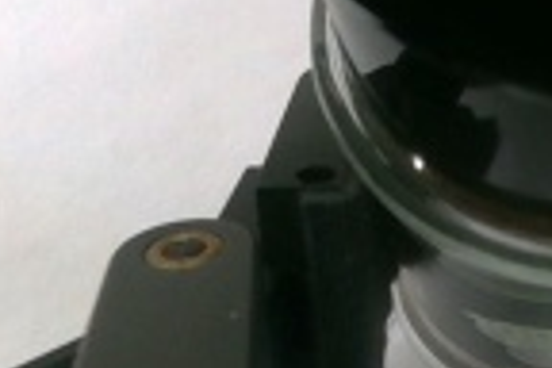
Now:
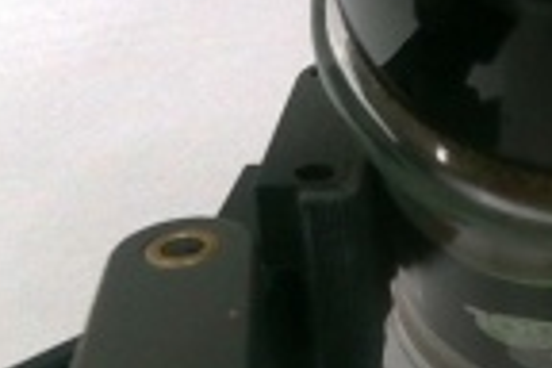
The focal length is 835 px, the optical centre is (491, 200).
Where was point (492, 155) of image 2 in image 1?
on the gripper
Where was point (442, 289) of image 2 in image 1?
on the gripper
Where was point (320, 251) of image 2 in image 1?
on the gripper
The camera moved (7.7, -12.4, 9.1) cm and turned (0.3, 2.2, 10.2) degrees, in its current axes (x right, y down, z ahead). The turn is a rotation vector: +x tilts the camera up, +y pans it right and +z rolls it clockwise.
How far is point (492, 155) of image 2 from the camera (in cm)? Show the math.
Same point in image 1: it moves with the camera, so can't triangulate
Estimated depth ≈ 5.1 cm
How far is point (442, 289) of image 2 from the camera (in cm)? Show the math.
Same point in image 1: it moves with the camera, so can't triangulate
Estimated depth ≈ 7.6 cm
